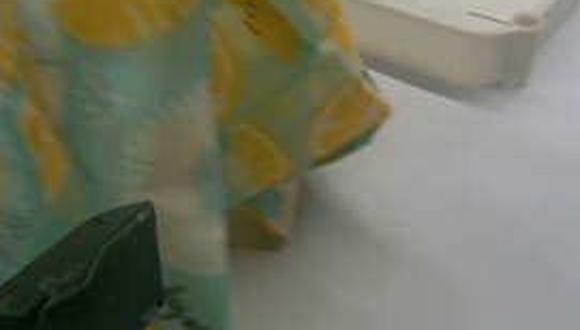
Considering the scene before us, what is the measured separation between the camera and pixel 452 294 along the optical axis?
178 mm

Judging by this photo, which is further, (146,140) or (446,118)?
(446,118)

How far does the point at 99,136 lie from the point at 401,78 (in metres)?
0.212

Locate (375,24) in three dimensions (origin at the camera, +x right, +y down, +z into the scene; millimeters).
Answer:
(52, -84, 280)

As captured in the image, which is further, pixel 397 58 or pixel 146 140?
pixel 397 58

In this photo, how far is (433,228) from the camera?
0.200 m

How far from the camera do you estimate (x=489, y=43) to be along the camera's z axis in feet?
0.776

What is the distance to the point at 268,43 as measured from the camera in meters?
0.128

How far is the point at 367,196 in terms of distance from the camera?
0.220 metres

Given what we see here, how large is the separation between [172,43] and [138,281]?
4.6 centimetres

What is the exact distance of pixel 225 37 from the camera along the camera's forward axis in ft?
0.417

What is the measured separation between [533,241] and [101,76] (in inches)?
6.83

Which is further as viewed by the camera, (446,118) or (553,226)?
(446,118)

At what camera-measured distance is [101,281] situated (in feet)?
0.228

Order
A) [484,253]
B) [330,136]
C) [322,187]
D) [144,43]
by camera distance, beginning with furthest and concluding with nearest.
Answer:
[322,187] → [484,253] → [330,136] → [144,43]

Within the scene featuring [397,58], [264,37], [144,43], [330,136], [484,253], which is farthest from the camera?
[397,58]

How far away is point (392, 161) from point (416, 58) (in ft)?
0.251

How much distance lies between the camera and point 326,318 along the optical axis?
0.181m

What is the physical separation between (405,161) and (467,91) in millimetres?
66

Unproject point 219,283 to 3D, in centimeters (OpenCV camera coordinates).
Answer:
(-1.6, 2.8, 11.0)

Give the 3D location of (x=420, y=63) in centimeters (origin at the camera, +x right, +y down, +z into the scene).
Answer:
(7.7, -6.0, 27.2)

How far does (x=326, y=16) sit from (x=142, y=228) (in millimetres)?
74

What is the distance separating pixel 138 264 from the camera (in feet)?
0.261
